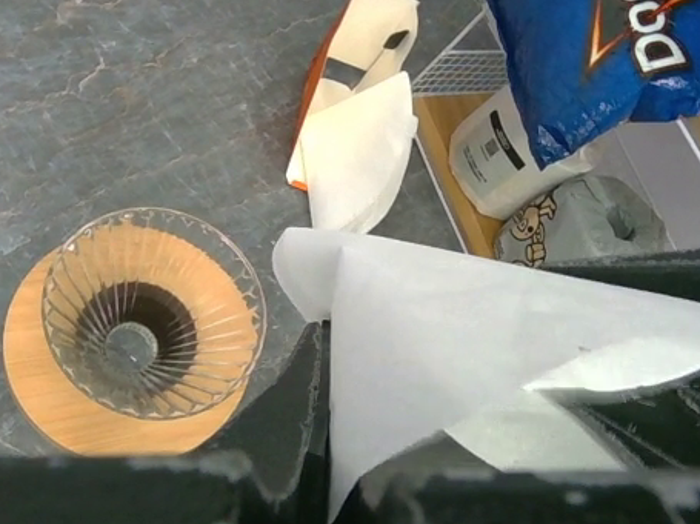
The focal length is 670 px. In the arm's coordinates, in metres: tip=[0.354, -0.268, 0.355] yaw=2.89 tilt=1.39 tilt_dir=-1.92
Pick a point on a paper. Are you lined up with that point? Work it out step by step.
Paper: at (357, 139)
Going straight down, the gripper lands at: (334, 339)
Error right in the image ≈ 0.155 m
Error up in the image ≈ 0.299 m
Image right, in the arm's axes = (cos(yaw), sin(yaw)) = (cos(2.89), sin(2.89)) = (-0.969, 0.249)
Image up, in the arm's axes = (-sin(yaw), cos(yaw)) = (-0.249, -0.969)
Move = error right × image right + error up × image up = 0.155 × (-0.969, 0.249) + 0.299 × (-0.249, -0.969) = (-0.225, -0.251) m
New position = tip + move = (0.354, -0.268) + (-0.225, -0.251) = (0.129, -0.519) m
Length of the move = √((-0.225)² + (-0.251)²) = 0.337 m
Lined up (within 0.02 m)? 0.337 ≥ 0.02, so no
